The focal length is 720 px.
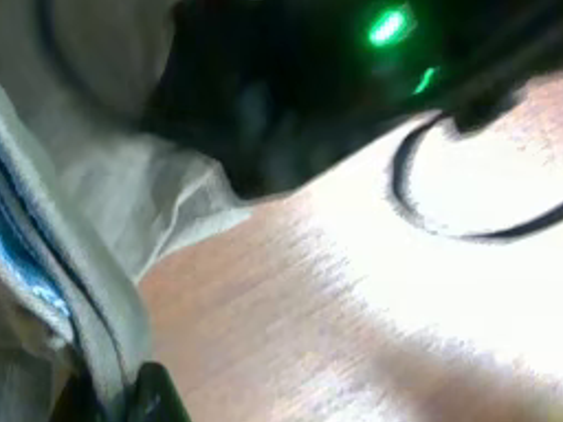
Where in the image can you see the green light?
(383,27)

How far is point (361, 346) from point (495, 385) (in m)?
0.085

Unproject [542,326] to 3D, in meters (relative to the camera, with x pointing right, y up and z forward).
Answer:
(0.135, -0.060, 0.424)

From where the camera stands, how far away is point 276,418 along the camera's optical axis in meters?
0.353

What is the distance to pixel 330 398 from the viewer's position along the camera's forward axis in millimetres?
367

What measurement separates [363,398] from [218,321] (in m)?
0.088

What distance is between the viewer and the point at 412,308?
0.386 meters

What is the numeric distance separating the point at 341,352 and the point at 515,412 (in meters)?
0.112

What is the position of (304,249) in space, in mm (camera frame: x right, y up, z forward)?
(9, -18, 355)

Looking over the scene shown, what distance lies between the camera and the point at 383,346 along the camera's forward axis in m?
0.379

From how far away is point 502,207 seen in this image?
1.339ft

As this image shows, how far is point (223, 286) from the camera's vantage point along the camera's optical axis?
0.337m

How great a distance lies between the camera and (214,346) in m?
0.336

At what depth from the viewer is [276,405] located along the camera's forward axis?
353mm

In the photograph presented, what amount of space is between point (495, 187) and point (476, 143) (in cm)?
2.6
